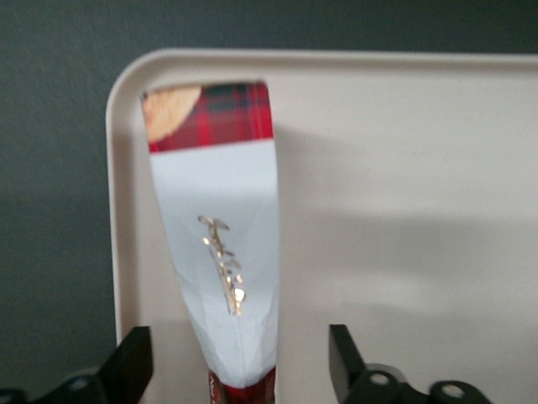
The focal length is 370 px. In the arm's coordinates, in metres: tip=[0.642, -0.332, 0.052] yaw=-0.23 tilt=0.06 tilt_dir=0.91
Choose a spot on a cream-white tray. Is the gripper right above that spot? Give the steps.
Cream-white tray: at (413, 171)
Where the gripper would land: (237, 332)
Error right in the picture ≈ 0.095 m
Error up in the picture ≈ 0.071 m
Picture right, in the arm's axes = (cos(yaw), sin(yaw)) = (cos(-0.23), sin(-0.23)) = (0.974, -0.228)
Picture up, in the arm's axes = (-sin(yaw), cos(yaw)) = (0.228, 0.974)
Move = error right × picture right + error up × picture up = 0.095 × (0.974, -0.228) + 0.071 × (0.228, 0.974) = (0.109, 0.047) m
New position = tip + move = (0.642, -0.332) + (0.109, 0.047) = (0.751, -0.285) m
Length of the move = √(0.109² + 0.047²) = 0.119 m
Lined up (within 0.02 m)? 0.119 ≥ 0.02, so no
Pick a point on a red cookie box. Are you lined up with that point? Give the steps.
Red cookie box: at (214, 219)
Where the gripper would land: (237, 332)
Error right in the picture ≈ -0.004 m
Error up in the picture ≈ 0.056 m
Picture right, in the arm's axes = (cos(yaw), sin(yaw)) = (cos(-0.23), sin(-0.23)) = (0.974, -0.228)
Picture up, in the arm's axes = (-sin(yaw), cos(yaw)) = (0.228, 0.974)
Move = error right × picture right + error up × picture up = -0.004 × (0.974, -0.228) + 0.056 × (0.228, 0.974) = (0.009, 0.055) m
New position = tip + move = (0.642, -0.332) + (0.009, 0.055) = (0.651, -0.277) m
Length of the move = √(0.009² + 0.055²) = 0.056 m
Lined up (within 0.02 m)? 0.056 ≥ 0.02, so no
